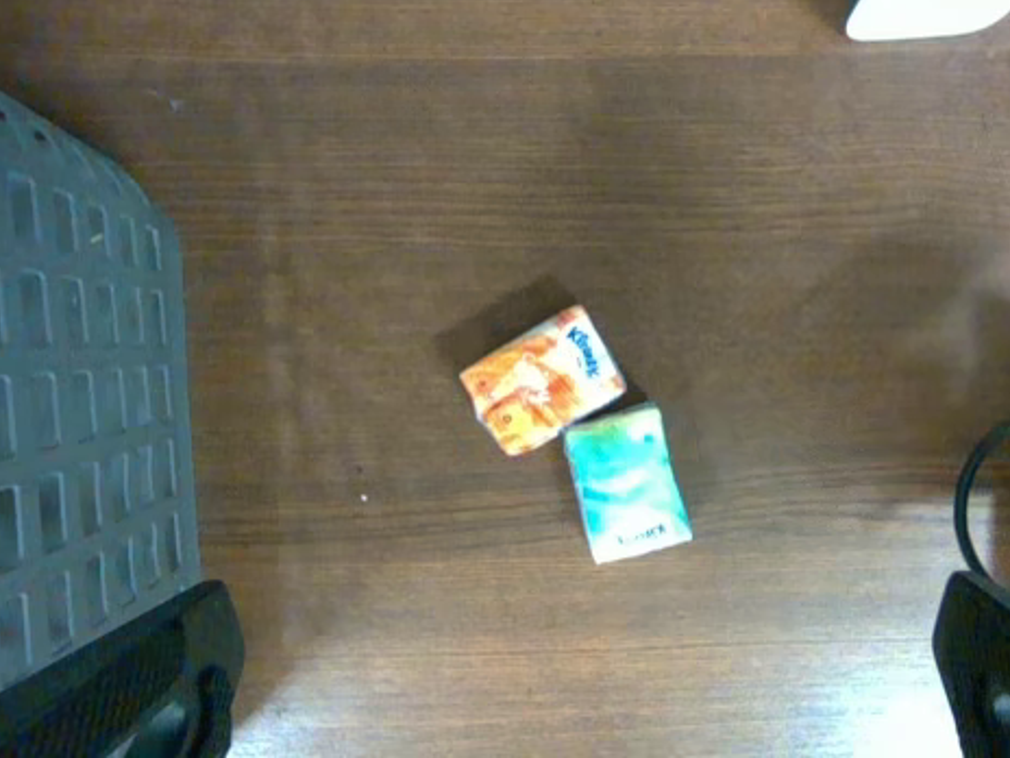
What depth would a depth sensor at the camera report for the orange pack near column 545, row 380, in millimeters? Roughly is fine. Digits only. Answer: 375
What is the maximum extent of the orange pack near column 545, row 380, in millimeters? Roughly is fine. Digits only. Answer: 75
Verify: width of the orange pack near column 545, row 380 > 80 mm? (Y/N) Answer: N
